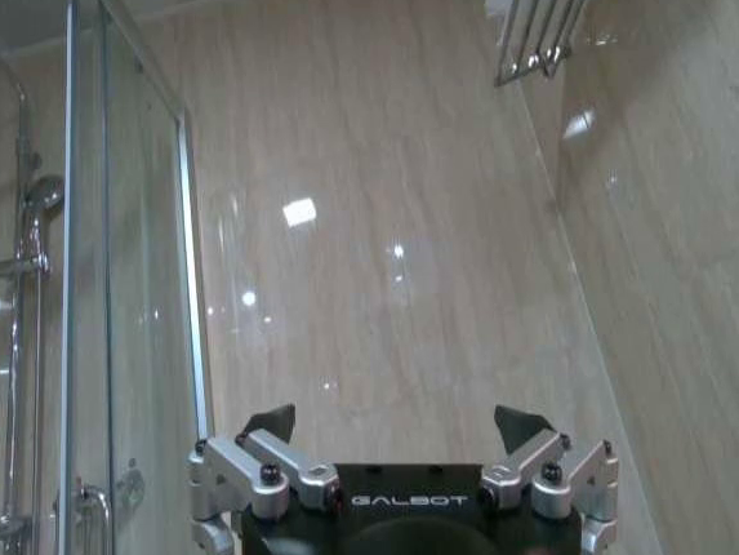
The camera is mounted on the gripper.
pixel column 417, row 105 camera range (metres): 1.22
the towel rack @ column 543, row 17 depth value (metres): 0.82
depth to pixel column 167, row 67 (metres): 1.30
